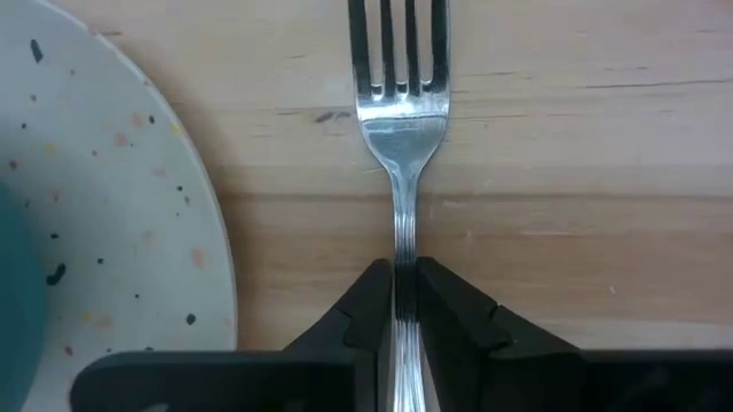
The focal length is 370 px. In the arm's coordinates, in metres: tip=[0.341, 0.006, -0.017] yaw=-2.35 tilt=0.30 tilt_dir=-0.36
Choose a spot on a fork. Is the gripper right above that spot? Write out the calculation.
Fork: at (397, 109)
Going straight down, the gripper lands at: (403, 271)
Gap right in the picture ≈ -0.001 m
Gap up in the picture ≈ 0.045 m
Picture right, in the arm's axes = (cos(yaw), sin(yaw)) = (cos(-2.35), sin(-2.35)) = (-0.703, -0.711)
Picture up, in the arm's axes = (-sin(yaw), cos(yaw)) = (0.711, -0.703)
Move = gap right · picture right + gap up · picture up = -0.001 · (-0.703, -0.711) + 0.045 · (0.711, -0.703) = (0.033, -0.031) m
Goal = tip + move = (0.341, 0.006) + (0.033, -0.031) = (0.374, -0.025) m
Distance to move = √(0.033² + (-0.031)²) = 0.045 m
Lined up (within 0.02 m)? 0.045 ≥ 0.02, so no
